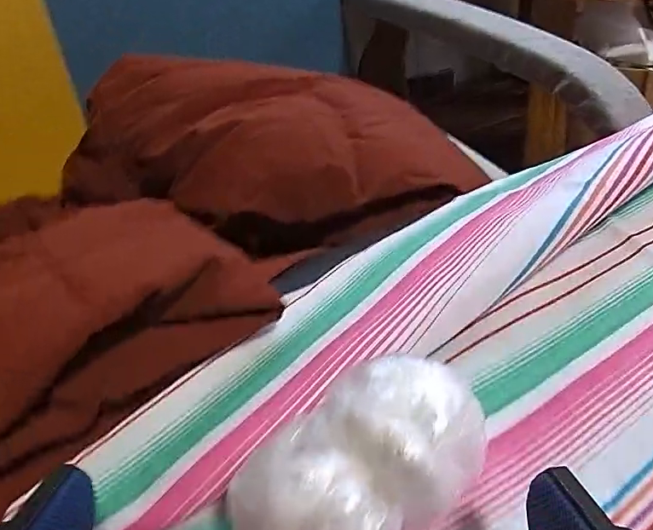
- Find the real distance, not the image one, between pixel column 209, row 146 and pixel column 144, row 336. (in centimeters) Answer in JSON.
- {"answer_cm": 20.3}
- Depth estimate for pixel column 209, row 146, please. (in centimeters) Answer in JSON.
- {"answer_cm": 33.1}
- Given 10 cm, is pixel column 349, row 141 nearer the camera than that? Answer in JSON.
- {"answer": false}
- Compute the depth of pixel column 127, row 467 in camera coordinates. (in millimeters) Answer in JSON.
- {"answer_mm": 136}
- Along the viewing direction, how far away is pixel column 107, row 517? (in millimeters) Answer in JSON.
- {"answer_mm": 128}
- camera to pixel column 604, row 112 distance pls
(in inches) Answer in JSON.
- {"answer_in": 14.2}
